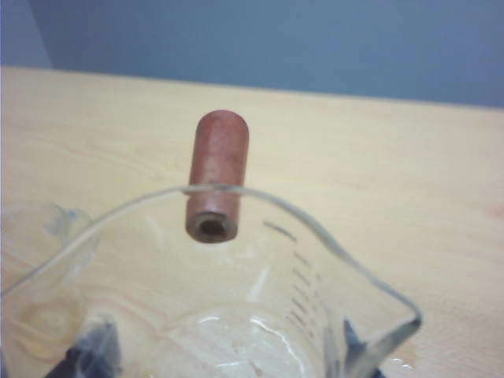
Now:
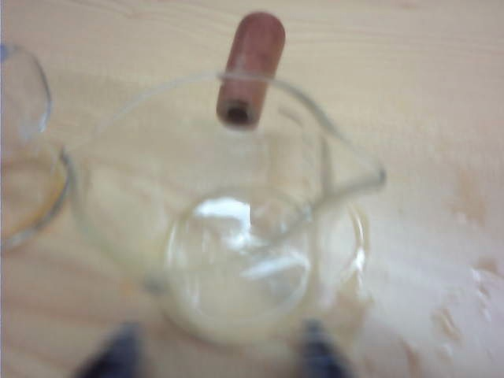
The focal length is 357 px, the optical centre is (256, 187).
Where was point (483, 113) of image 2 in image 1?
[402, 287]
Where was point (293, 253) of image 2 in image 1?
out of view
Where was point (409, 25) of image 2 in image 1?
[353, 217]
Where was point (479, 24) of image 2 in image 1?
[401, 220]
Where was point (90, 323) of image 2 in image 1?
out of view
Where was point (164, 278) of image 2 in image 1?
out of view
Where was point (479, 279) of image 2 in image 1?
out of view
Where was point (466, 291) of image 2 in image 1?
out of view
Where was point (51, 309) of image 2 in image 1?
out of view
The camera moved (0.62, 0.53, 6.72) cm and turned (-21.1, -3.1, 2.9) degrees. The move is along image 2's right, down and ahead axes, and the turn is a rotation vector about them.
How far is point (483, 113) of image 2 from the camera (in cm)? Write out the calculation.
Same point in image 1: (402, 287)
Lens distortion: small
With the camera's turn undone = (402, 287) rotated by (21.1, 3.1, -2.9) degrees = (422, 146)
Disparity in x = 422 - 483 = -61 px
Pixels from centre = 422 - 256 = 166 px
Depth = (focal length * move right - pixels from centre * move ahead) / disparity = (357 * 0.62 - 166 * 6.72) / (-61) = (221.34 - 1115.52) / (-61) = -894.18 / (-61) = 14.7 cm
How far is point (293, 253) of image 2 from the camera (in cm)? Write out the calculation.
Same point in image 1: out of view, so can't triangulate
Depth ~ 12.1 cm
